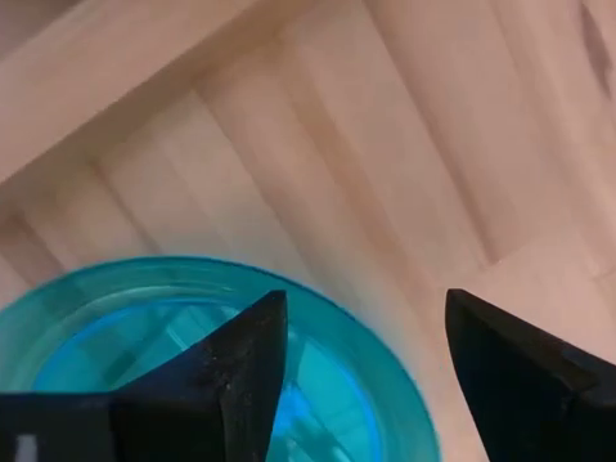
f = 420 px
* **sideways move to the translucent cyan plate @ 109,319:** left: 8.1 cm
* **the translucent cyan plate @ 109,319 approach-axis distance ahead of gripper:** 1.8 cm
